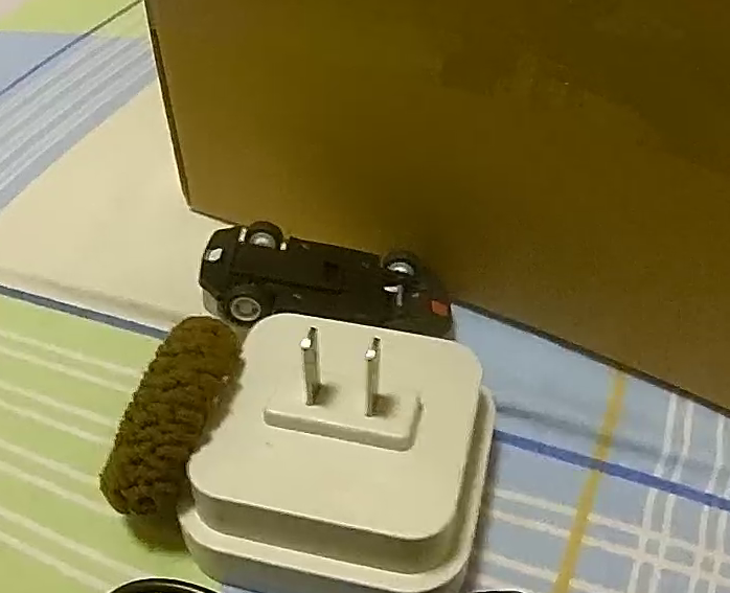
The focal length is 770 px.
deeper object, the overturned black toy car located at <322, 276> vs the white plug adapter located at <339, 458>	overturned black toy car
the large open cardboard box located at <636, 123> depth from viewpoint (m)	0.155
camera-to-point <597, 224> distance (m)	0.176
